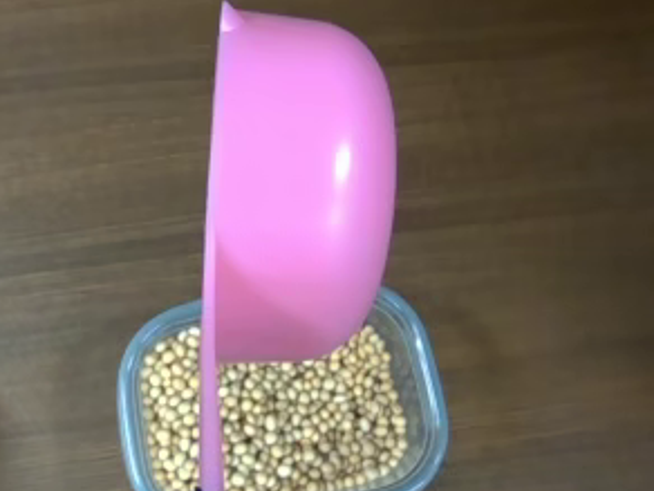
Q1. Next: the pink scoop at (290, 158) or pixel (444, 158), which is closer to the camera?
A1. The pink scoop at (290, 158)

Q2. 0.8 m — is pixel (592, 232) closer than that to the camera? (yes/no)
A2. Yes

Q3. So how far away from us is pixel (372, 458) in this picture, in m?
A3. 0.388 m

